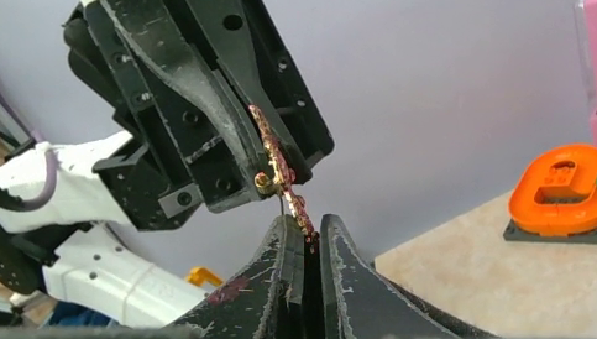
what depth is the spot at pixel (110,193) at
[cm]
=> 37.2 cm
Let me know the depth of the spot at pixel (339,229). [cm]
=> 12.8 cm
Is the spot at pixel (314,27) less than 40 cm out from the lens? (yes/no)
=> no
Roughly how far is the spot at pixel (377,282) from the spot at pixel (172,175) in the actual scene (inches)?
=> 6.2 in
